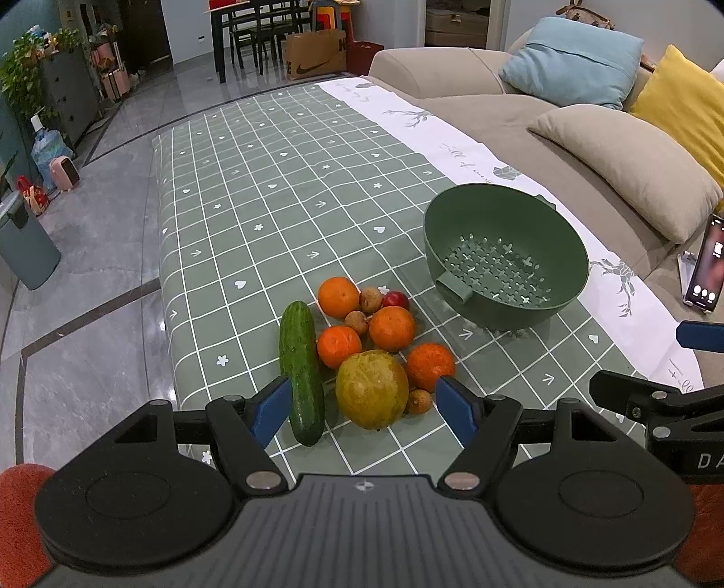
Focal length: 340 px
Let me know how far beyond the large yellow-green fruit at x=371, y=388 the green checked tablecloth at x=254, y=217 sits along the viewing direction. Use inches.
8.5 in.
What's the distance between the green checked tablecloth at x=254, y=217 and the empty green colander at x=506, y=262 (inches)?
14.4 in.
What's the camera's distance to the cucumber at x=300, y=367 (inches)?
11.7 in.
i need the depth for the empty green colander at x=506, y=262
Use inches.
16.4 in.
Work out how far the small red fruit at x=396, y=299 is from the cucumber at x=300, y=367. Use inches.
4.8 in.
Which lies at the greater depth: the small red fruit at x=396, y=299 or the spot at pixel x=240, y=182?
The spot at pixel x=240, y=182.
Estimate depth: the spot at pixel x=201, y=366. Use inches.
13.0 in.
